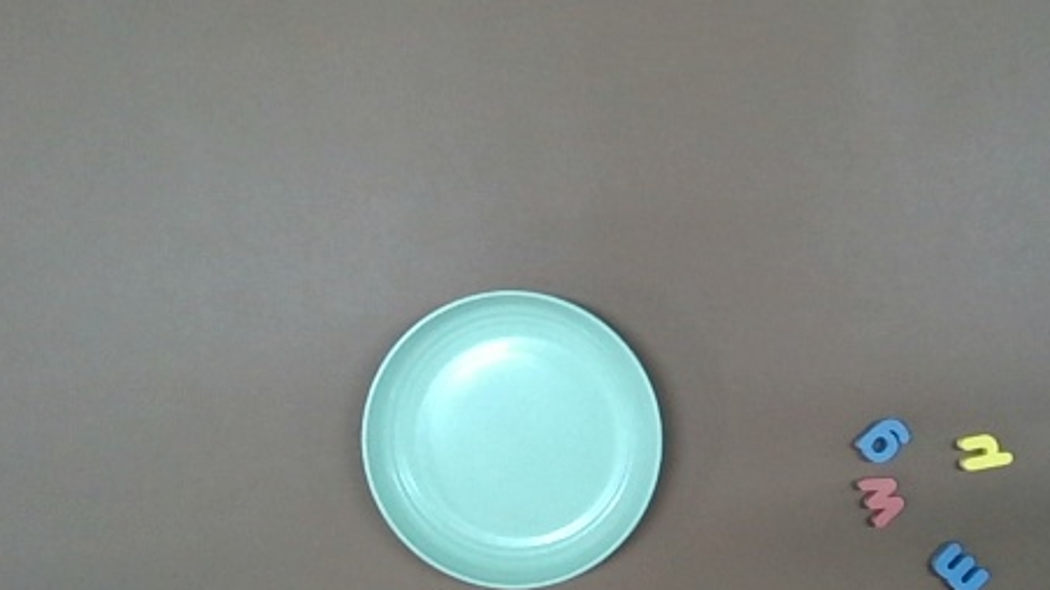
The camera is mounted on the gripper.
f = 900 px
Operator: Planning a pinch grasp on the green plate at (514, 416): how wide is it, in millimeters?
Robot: 198mm, roughly.
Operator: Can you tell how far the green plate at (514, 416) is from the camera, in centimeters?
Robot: The depth is 61.8cm.
